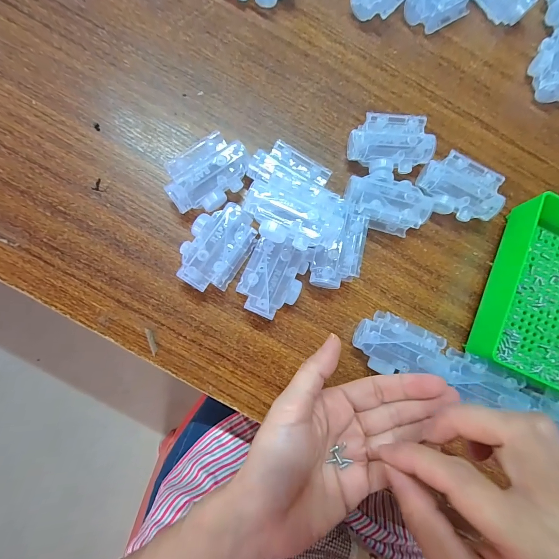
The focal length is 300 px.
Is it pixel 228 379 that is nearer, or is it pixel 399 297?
pixel 228 379

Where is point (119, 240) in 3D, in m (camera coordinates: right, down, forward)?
(-0.128, -0.032, 0.239)

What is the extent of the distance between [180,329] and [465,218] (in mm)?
257

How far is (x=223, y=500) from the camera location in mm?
174

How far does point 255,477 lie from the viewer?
167 millimetres

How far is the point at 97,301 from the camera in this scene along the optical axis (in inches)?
9.08

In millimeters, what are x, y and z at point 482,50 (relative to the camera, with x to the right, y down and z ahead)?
(203, -229, 299)

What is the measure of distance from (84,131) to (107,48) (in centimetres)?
7.8

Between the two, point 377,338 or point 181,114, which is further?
point 181,114

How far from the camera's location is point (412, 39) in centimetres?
29.1

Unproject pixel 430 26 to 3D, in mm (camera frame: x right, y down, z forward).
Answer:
(145, -243, 287)

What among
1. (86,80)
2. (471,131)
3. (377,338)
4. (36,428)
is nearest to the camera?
(377,338)

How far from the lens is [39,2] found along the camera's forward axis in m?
0.25

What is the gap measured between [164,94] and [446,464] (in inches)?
12.91

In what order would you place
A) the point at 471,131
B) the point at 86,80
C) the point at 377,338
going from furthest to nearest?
the point at 471,131 > the point at 86,80 > the point at 377,338

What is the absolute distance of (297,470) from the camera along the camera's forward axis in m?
0.17

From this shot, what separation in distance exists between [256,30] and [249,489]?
36.3 centimetres

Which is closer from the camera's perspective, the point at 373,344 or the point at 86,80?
the point at 373,344

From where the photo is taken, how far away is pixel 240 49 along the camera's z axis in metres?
0.27

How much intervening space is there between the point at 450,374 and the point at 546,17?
37.5cm

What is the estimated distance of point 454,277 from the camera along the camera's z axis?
268 mm

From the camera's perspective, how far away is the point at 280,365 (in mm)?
242

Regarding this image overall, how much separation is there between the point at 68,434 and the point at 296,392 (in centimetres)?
81.3
